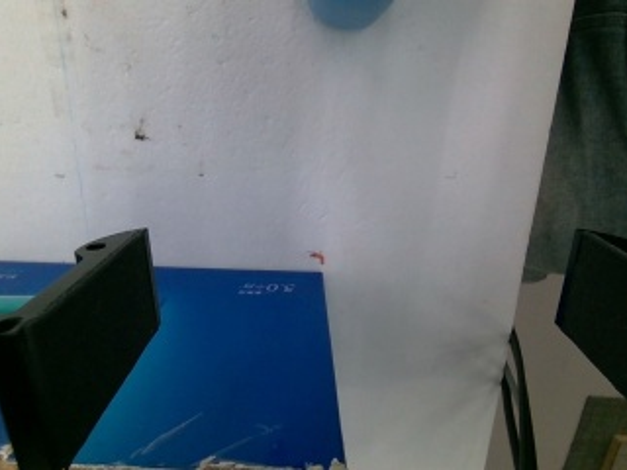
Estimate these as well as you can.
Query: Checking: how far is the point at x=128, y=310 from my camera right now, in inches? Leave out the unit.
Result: 3.4
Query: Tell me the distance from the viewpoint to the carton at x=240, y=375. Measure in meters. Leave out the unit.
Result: 0.181
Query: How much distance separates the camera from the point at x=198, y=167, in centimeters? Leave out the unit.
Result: 26.8
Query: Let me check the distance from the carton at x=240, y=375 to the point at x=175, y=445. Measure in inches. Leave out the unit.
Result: 1.7
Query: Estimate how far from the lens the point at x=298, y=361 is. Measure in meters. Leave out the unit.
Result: 0.194
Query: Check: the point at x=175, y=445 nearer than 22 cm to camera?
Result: Yes
